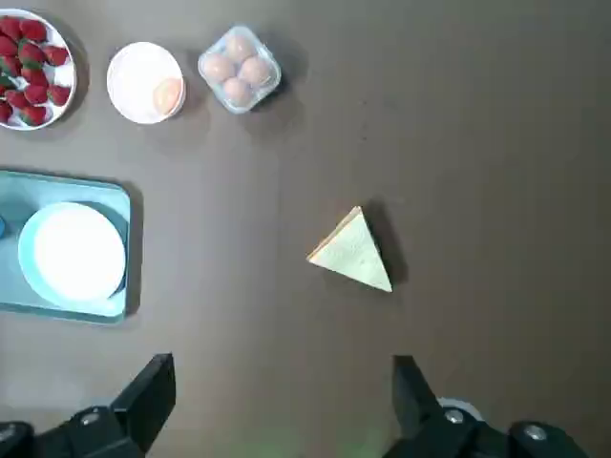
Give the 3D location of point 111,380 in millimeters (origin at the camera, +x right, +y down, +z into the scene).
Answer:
(-364, 279, 683)

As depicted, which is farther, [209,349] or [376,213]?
[209,349]

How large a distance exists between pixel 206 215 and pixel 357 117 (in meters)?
0.299

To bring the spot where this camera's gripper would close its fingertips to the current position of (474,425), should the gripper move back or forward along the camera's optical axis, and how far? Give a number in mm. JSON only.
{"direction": "back", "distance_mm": 63}

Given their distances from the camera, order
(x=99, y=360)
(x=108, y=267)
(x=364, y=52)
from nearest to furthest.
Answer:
1. (x=364, y=52)
2. (x=108, y=267)
3. (x=99, y=360)

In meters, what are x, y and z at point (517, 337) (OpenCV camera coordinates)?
(0.370, 0.187, 0.642)

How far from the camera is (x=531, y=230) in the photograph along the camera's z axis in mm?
614

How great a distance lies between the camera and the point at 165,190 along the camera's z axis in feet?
2.056

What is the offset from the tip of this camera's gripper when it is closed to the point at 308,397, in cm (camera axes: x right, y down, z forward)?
(1.2, 25.1, 51.9)

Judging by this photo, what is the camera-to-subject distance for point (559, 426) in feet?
2.179

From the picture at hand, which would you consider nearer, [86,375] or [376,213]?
[376,213]

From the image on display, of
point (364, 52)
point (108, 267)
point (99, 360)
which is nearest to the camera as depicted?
point (364, 52)

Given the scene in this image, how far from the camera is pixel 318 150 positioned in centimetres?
60.9

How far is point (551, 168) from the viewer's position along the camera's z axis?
1.961ft

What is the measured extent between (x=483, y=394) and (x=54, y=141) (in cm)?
86.9

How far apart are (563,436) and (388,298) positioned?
566mm

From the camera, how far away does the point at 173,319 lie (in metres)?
0.661

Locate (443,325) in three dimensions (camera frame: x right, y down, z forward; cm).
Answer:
(23.9, 16.7, 64.5)

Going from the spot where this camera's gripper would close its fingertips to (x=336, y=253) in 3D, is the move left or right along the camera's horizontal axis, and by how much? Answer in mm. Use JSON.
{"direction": "right", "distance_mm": 56}

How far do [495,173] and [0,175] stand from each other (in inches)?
32.77

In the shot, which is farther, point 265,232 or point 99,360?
point 99,360

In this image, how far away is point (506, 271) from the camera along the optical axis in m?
0.626

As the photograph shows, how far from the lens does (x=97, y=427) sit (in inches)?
3.62

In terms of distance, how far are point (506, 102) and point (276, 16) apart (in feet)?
1.280

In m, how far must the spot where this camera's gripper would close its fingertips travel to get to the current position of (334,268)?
0.439

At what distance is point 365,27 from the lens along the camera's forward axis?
57.7 centimetres

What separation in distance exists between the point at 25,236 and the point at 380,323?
2.049 ft
